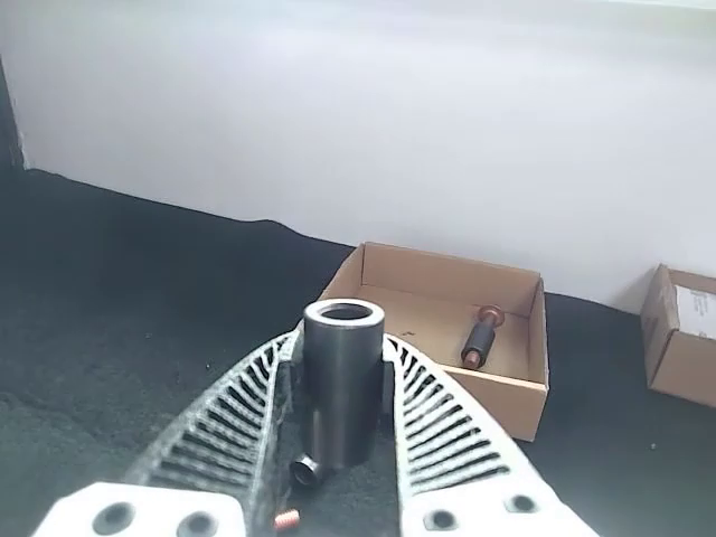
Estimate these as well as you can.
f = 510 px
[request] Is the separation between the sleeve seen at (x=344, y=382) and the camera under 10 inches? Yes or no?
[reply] yes
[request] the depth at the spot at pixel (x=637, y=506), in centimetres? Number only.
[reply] 26.7
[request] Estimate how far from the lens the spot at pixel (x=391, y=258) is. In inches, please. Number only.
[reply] 17.1
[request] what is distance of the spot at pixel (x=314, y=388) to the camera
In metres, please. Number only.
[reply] 0.115
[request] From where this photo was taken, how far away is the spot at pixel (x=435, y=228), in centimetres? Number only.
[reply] 48.0
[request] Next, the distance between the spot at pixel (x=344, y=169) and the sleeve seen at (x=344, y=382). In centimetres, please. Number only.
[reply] 39.5
